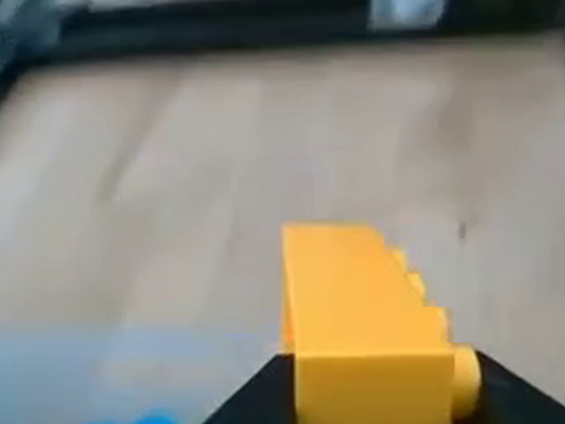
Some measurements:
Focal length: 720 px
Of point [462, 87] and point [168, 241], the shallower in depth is point [168, 241].
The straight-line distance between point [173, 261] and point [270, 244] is 5 cm.
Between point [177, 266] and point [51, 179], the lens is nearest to point [177, 266].
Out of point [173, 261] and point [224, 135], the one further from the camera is point [224, 135].
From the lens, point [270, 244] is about 39 cm away.
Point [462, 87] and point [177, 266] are 22 cm apart.
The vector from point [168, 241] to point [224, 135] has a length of 9 cm.
